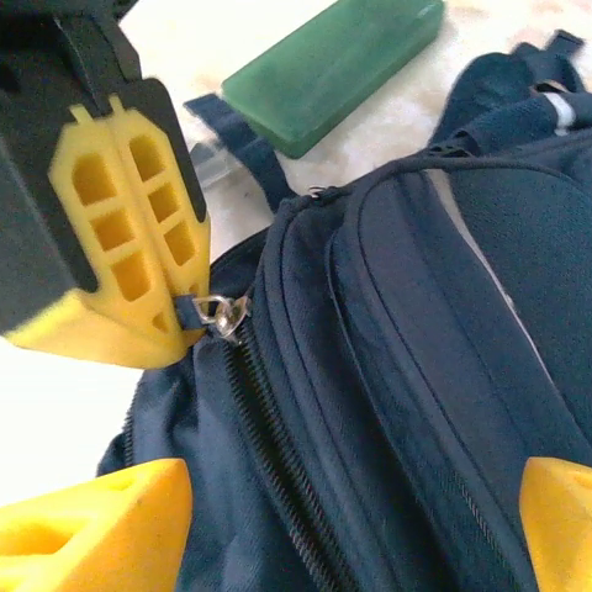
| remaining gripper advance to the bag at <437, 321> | 7.3 cm |
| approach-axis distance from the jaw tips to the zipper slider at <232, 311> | 4.4 cm |
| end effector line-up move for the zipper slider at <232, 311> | left by 3.2 cm / up by 1.5 cm |
